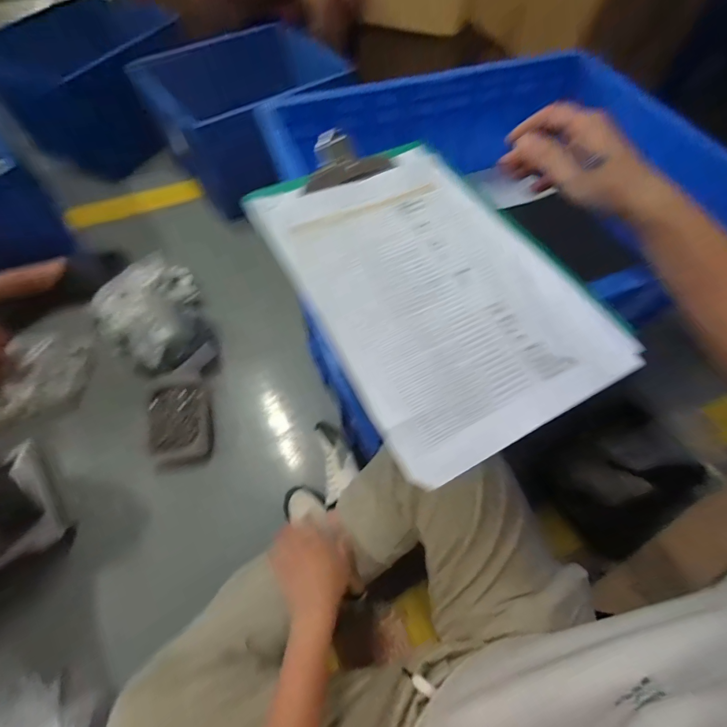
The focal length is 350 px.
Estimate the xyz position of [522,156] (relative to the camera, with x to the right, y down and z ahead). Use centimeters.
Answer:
(15.5, -20.1, 34.3)

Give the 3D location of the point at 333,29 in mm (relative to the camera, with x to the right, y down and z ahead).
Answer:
(-92, -1015, 1074)

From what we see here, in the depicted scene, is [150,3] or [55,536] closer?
[55,536]

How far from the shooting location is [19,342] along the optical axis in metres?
0.819

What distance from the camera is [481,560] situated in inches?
16.18

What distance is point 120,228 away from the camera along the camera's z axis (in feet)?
3.380

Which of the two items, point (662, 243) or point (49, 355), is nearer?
point (662, 243)

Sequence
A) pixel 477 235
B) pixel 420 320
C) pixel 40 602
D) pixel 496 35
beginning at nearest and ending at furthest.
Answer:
pixel 420 320 < pixel 477 235 < pixel 40 602 < pixel 496 35

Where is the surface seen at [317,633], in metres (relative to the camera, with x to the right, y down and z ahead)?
(-0.052, 0.310, 0.405)

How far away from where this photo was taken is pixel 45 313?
2.860ft

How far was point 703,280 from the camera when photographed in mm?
313

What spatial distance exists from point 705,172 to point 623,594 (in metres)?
0.704

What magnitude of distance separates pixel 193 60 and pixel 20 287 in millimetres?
734

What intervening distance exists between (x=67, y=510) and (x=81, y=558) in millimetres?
102

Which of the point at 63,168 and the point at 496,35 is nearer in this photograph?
the point at 496,35

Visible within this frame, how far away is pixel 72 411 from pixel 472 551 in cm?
88.4

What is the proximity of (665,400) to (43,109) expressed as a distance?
172.5 centimetres

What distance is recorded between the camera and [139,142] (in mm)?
1106

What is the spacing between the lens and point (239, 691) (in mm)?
431

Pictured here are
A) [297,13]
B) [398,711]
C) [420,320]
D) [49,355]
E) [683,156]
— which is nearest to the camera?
[420,320]

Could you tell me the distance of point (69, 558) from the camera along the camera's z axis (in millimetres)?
696

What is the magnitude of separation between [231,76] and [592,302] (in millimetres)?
1181

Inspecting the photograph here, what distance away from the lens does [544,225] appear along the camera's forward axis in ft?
1.239
